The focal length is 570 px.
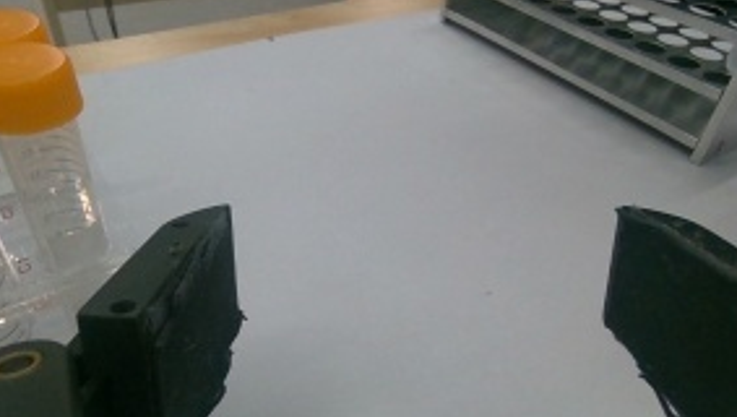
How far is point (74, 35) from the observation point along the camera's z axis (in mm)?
1438

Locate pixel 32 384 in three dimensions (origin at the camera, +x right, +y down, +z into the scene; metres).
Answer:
(-0.036, 0.019, 0.060)

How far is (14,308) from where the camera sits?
0.130 meters

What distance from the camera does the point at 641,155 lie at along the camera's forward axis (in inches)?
13.22

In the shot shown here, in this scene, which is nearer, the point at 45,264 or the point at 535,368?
the point at 45,264

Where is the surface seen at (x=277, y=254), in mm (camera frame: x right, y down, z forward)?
(-41, 21, 252)

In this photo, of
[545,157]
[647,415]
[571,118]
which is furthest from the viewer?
[571,118]

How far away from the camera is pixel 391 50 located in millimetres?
432

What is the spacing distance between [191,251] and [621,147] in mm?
318

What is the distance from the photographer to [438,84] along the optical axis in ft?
1.288

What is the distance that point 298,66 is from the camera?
40.2 centimetres

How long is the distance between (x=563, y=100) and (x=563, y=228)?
13.8 cm

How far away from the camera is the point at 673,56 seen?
0.339 meters

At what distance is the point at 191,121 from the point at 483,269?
0.194 m

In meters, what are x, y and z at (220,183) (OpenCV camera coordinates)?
(-0.076, -0.012, 0.290)

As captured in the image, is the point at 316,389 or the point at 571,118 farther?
the point at 571,118

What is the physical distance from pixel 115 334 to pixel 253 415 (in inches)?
5.30

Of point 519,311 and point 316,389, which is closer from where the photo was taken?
point 316,389

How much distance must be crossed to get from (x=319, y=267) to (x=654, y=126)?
0.232 meters

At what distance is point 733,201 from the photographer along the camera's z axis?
0.303 m

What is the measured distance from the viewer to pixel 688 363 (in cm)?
8.2

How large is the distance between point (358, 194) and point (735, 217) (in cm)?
19.6

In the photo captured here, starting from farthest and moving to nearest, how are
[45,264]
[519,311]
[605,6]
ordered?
1. [605,6]
2. [519,311]
3. [45,264]
